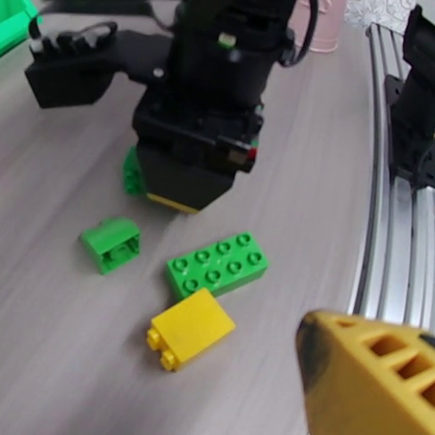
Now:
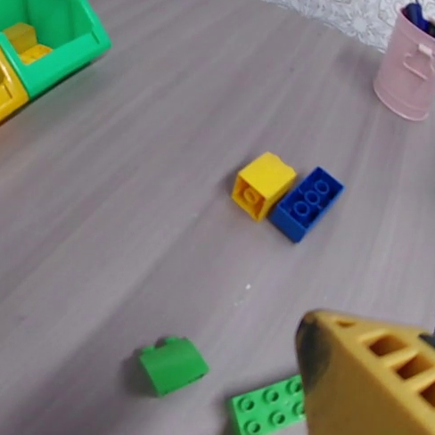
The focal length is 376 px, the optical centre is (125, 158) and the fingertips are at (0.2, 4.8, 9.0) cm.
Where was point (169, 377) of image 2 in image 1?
[108, 242]
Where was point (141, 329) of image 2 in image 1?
[83, 218]
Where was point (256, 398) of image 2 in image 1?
[189, 259]
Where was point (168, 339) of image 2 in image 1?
[107, 219]
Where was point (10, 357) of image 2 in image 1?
out of view
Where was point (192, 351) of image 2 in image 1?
[127, 221]
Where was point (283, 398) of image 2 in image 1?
[216, 258]
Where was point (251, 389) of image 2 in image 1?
[185, 254]
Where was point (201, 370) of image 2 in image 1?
[134, 232]
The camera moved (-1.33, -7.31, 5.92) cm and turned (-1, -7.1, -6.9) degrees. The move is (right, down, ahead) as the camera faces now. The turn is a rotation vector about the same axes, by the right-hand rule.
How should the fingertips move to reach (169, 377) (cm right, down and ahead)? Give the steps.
In image 1: (108, 242)
Lens distortion: too large to triangulate
Estimated depth ≈ 18.0 cm
Right of the camera ≈ 2.4 cm
Down from the camera ≈ 12.2 cm
From the fingertips = (right, down, depth) - fingertips = (2.4, 12.2, 18.0) - (0.2, 4.8, 9.0) = (2.2, 7.4, 9.0) cm
Between the fingers? no
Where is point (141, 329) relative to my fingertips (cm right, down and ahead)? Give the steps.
In image 1: (83, 218)
Lens distortion: too large to triangulate
Estimated depth ≈ 22.8 cm
Right of the camera ≈ 1.0 cm
Down from the camera ≈ 11.3 cm
From the fingertips = (right, down, depth) - fingertips = (1.0, 11.3, 22.8) - (0.2, 4.8, 9.0) = (0.8, 6.5, 13.8) cm
Between the fingers? no
